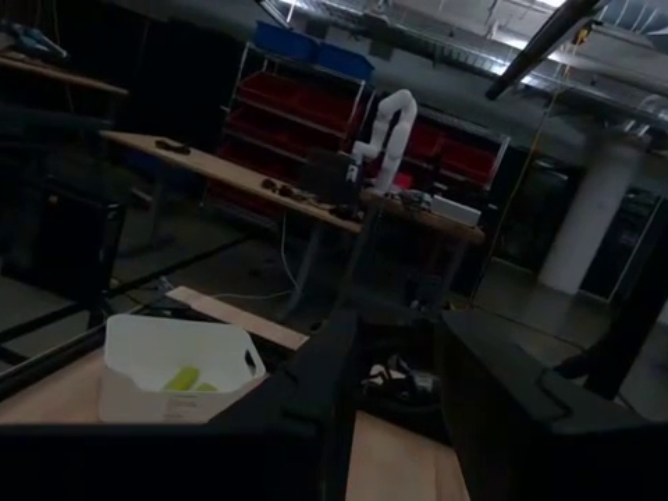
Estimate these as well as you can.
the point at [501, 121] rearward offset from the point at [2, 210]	224.8 centimeters.
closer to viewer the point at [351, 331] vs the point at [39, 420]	The point at [351, 331].
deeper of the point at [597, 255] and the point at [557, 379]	The point at [597, 255].
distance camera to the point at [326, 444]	6.2 centimeters.
